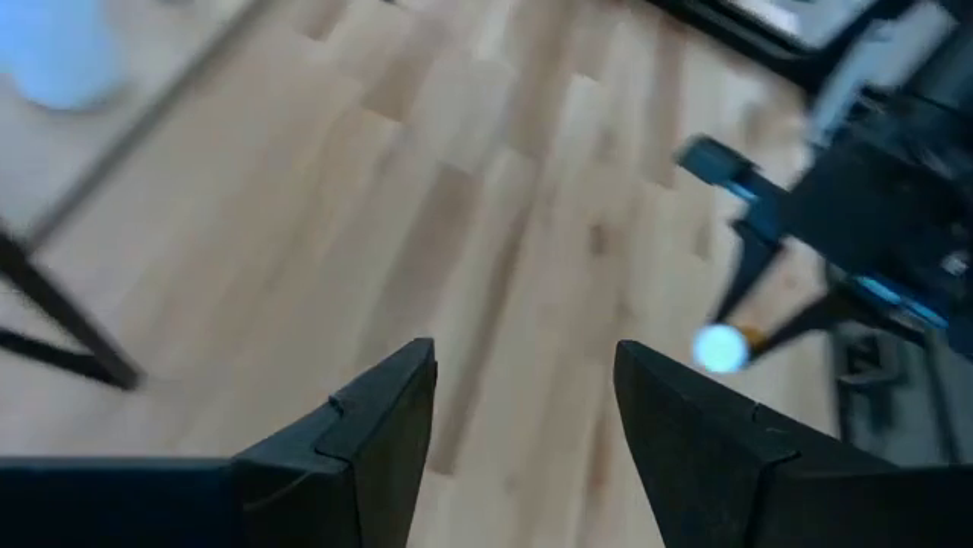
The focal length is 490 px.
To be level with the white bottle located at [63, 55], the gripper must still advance 74 mm.
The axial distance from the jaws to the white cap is 151 mm.
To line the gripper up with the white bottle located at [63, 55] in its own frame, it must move 69 mm up.
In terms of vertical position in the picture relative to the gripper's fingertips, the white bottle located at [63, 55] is further up.
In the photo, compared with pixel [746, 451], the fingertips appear higher.
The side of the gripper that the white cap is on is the right.
